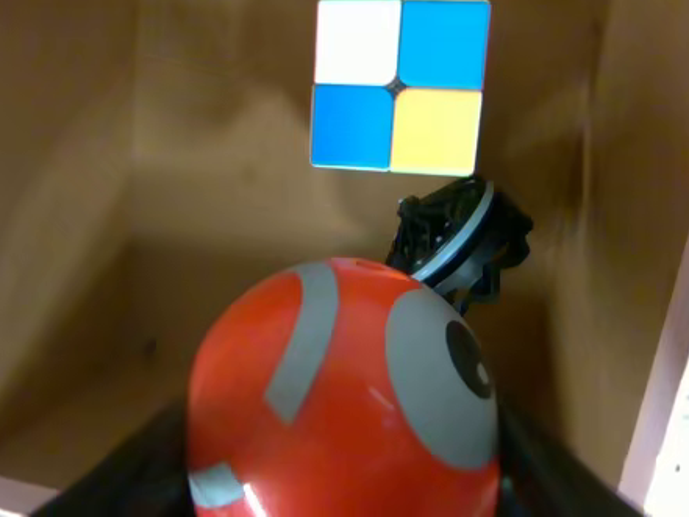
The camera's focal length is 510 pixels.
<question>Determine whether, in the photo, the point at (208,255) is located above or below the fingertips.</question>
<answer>above</answer>
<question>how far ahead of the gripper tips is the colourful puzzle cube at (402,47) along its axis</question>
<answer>8.6 centimeters</answer>
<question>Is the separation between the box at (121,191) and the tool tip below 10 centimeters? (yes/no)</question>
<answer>no</answer>
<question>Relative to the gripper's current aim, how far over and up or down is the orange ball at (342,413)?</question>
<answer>right by 0.2 centimeters; up by 2.3 centimeters</answer>
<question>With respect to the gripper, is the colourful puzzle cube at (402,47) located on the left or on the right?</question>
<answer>right</answer>
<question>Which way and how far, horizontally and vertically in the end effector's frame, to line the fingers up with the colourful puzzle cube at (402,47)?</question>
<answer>right by 2.2 centimeters; up by 5.9 centimeters</answer>
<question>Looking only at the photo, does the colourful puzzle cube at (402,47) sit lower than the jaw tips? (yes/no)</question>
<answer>no</answer>
